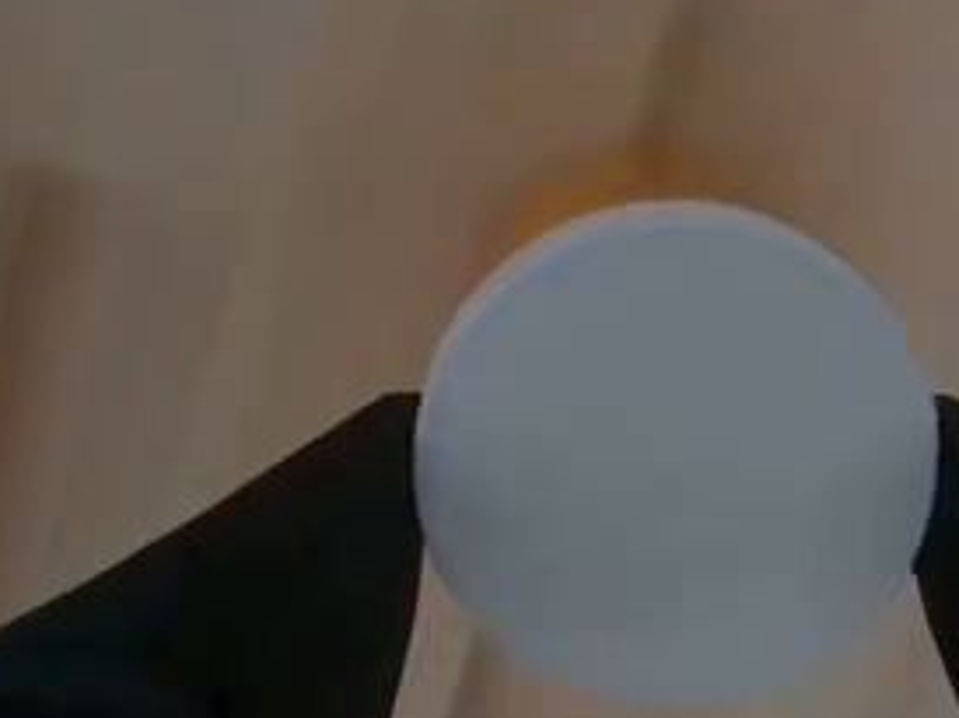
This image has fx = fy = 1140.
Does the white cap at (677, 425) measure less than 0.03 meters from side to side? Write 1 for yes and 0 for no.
0

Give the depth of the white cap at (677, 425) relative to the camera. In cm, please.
9.6 centimeters.

